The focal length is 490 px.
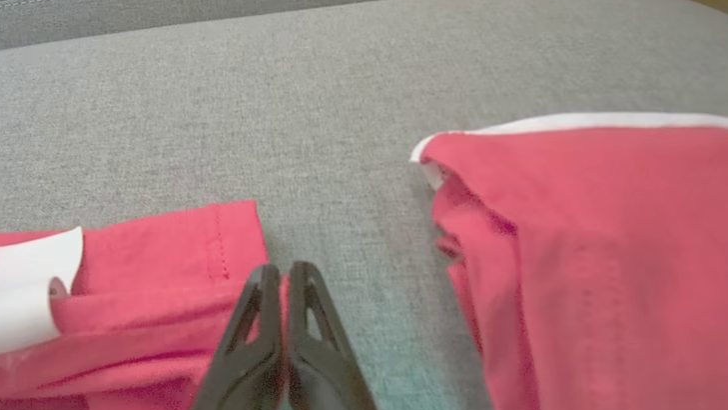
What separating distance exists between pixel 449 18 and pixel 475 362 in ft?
0.607

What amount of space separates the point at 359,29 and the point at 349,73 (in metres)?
0.044

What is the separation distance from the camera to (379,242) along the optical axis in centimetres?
15.6

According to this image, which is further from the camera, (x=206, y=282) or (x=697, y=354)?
(x=206, y=282)

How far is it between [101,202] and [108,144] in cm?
3.2

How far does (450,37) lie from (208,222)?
6.25 inches

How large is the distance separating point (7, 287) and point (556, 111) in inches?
7.81

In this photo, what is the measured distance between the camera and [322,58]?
227mm

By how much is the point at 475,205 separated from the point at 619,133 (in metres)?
0.058

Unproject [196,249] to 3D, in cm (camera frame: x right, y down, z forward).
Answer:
(-4.7, 1.2, 13.3)

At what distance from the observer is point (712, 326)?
0.099m

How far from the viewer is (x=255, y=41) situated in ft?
0.789

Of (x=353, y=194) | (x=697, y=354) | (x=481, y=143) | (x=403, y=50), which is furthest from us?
(x=403, y=50)

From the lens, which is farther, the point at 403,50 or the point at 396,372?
the point at 403,50

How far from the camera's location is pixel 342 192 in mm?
168

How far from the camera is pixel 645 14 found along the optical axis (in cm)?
27.7

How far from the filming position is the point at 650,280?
0.334ft

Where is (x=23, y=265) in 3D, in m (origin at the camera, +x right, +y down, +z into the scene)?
(-0.095, 0.017, 0.124)

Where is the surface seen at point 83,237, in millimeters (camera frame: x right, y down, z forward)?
(-82, 9, 133)

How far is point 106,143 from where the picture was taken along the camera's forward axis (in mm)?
180

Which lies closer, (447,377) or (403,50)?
(447,377)

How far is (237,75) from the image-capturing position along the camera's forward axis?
8.50 inches

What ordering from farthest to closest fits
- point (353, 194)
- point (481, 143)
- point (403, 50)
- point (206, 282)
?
1. point (403, 50)
2. point (353, 194)
3. point (481, 143)
4. point (206, 282)
